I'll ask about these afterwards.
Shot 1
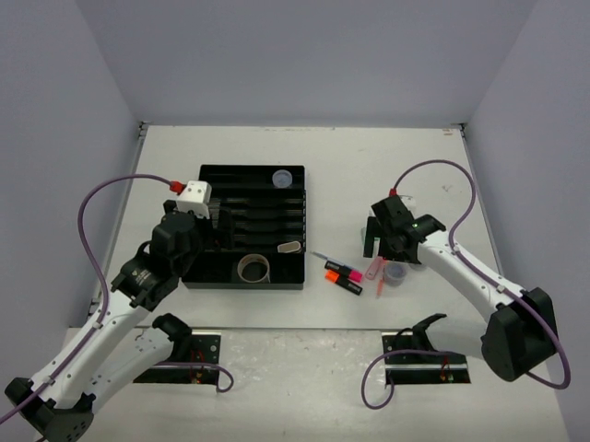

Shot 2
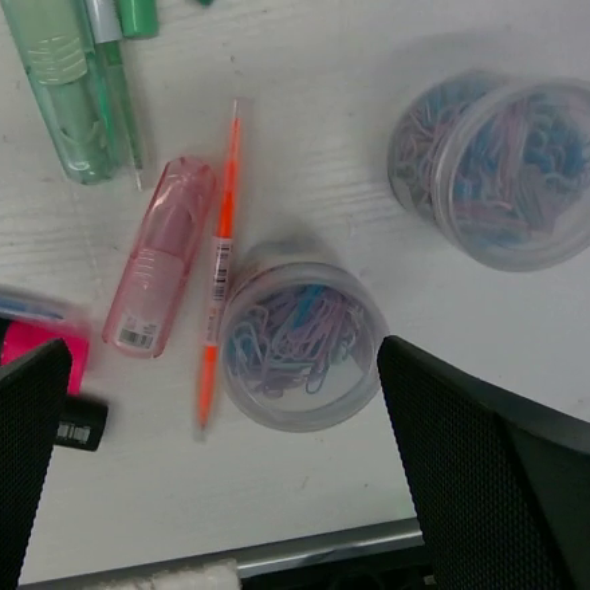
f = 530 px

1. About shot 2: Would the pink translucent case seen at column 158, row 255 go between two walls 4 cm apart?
Yes
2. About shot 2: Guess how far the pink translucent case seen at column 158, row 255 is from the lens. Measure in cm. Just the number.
20.4
